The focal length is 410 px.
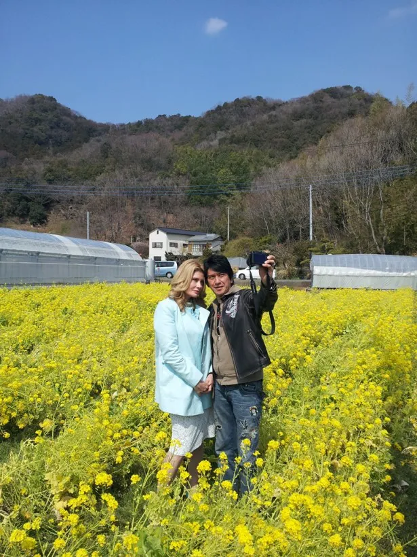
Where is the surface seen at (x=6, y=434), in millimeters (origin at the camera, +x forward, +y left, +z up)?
(3383, 1655, -1274)

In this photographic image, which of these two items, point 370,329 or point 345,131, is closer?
point 370,329

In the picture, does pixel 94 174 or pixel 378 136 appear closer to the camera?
pixel 378 136

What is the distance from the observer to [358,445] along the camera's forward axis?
306cm

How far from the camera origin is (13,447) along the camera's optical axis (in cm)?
336

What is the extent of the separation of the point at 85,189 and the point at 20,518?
60304 mm

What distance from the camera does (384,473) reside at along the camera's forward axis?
3.07 meters

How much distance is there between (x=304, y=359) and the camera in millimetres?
5066

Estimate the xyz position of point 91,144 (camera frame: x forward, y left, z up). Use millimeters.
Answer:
(77000, 21741, 24964)

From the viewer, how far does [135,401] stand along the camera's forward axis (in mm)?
3643

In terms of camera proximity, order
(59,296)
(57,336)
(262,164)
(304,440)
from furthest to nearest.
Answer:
(262,164) > (59,296) > (57,336) > (304,440)

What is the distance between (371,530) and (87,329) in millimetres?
4661

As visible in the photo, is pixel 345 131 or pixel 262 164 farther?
pixel 262 164

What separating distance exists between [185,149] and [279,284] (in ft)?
159

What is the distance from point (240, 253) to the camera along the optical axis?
4119cm

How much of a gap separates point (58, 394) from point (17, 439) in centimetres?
47

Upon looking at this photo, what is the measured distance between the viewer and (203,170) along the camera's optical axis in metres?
60.2

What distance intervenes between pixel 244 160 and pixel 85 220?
23.5 metres

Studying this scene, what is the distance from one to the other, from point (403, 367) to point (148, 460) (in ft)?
9.14

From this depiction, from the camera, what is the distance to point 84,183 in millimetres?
59906

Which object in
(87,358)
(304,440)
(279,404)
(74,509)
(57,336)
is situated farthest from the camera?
(57,336)

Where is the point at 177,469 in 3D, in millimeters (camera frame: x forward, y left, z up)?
(2541, 188, -1170)

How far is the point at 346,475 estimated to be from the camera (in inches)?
101
